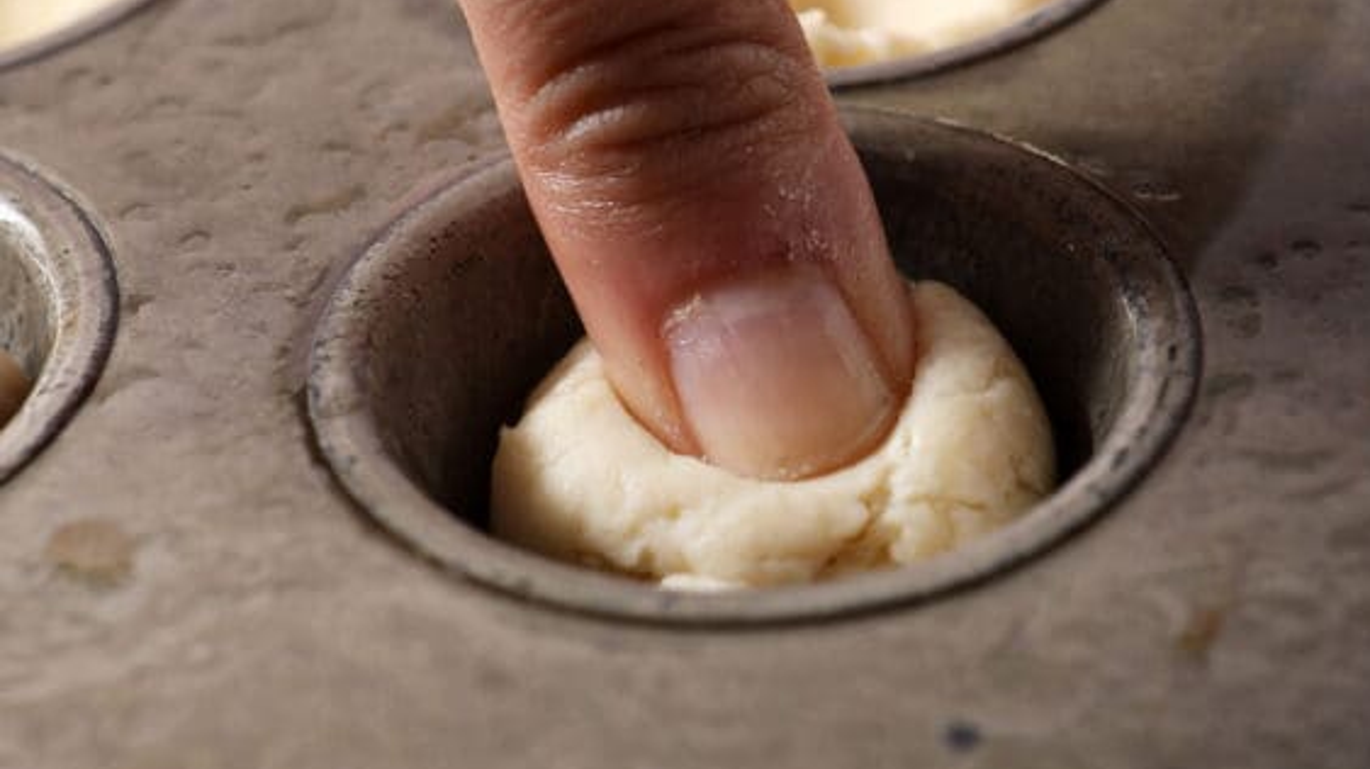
[INFO] measured depth of the ball of dough at pixel <796, 521>: 0.200m
[INFO] length estimate for the ball of dough at pixel <796, 521>: 0.030m
